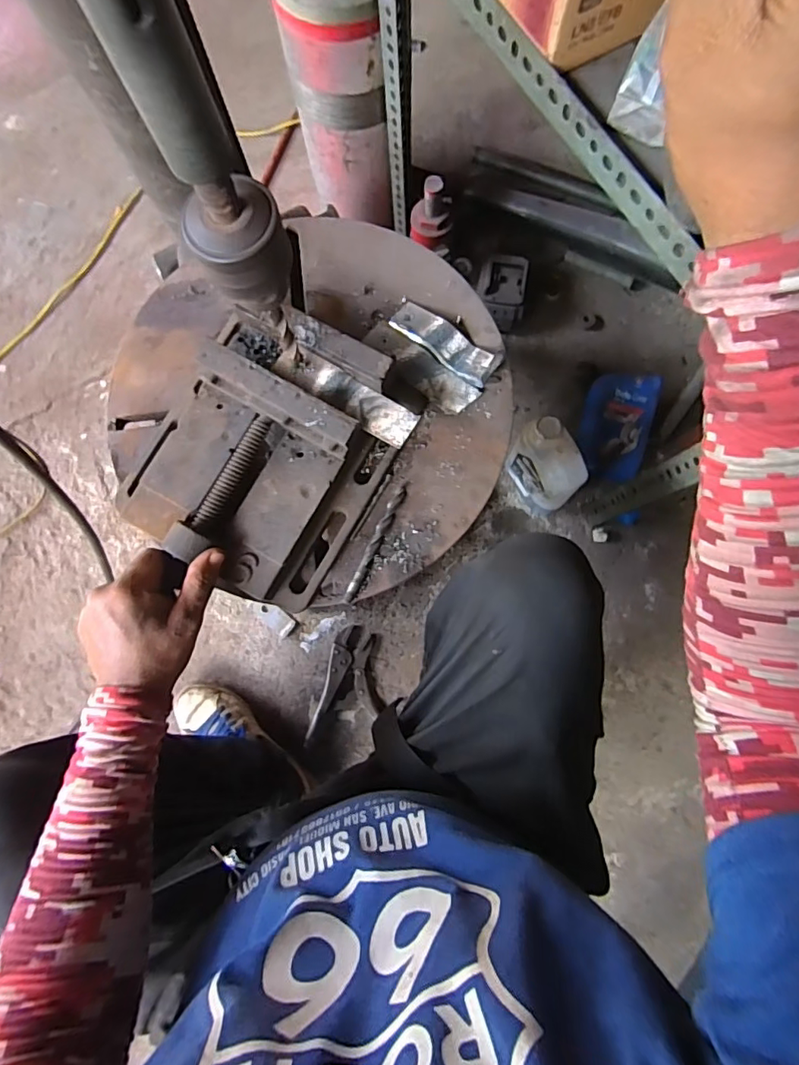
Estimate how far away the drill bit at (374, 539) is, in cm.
45.7
